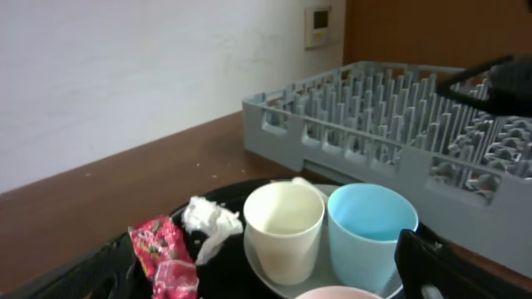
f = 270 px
Is the tissue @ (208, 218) or the white cup located closer to the gripper's fingertips? -> white cup
The red snack wrapper doesn't move. Which way, right or left, does the white cup need to travel in the image to reach it? -> left
Would the fingertips stop short of the red snack wrapper with the gripper advancing 6 cm? Write 1 for yes and 0 for no. -> 1
Measured from the red snack wrapper, is the white cup up or down in the camera frame? -> up
